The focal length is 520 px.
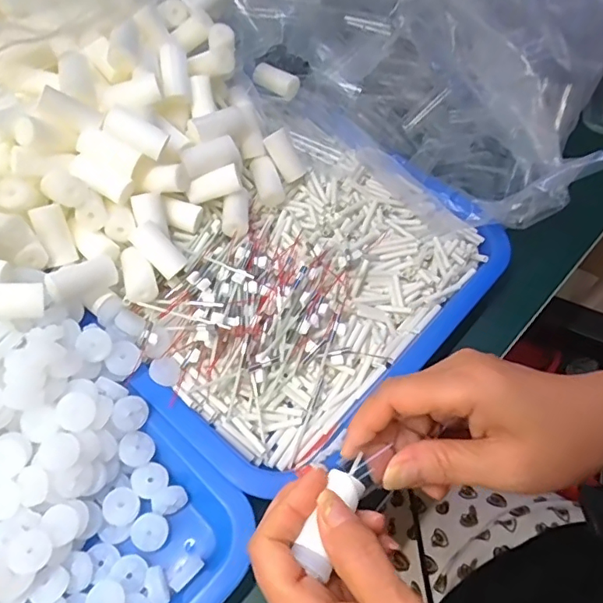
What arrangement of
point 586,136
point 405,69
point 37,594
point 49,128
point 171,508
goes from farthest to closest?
point 586,136 → point 405,69 → point 49,128 → point 171,508 → point 37,594

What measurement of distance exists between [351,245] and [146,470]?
21.9cm

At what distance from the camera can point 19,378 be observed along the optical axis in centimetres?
28.4

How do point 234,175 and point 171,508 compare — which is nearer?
point 171,508

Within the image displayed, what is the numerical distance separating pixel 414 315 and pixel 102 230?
23.2cm

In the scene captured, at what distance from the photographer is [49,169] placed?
13.89 inches

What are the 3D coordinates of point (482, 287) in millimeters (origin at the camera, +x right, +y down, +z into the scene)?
(139, -10, 397)

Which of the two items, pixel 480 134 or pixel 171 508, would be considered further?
pixel 480 134

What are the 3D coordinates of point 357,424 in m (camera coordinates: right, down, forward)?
(0.029, 0.064, 0.266)

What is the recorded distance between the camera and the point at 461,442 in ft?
0.831

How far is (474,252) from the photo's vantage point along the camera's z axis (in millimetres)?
416

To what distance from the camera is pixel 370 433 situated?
264 millimetres

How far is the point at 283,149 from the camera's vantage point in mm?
421

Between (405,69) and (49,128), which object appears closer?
(49,128)

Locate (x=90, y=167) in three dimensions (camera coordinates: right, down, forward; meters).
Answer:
(-0.144, -0.092, 0.354)

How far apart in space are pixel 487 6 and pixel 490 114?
93mm

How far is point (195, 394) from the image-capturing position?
33.7cm

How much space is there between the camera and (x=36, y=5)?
1.349 feet

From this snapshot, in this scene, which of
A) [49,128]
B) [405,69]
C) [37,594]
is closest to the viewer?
[37,594]

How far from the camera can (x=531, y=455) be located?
23.9 centimetres

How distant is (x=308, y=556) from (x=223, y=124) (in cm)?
30.9

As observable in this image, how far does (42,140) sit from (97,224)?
0.065 meters

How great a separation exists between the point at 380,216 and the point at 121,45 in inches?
9.08
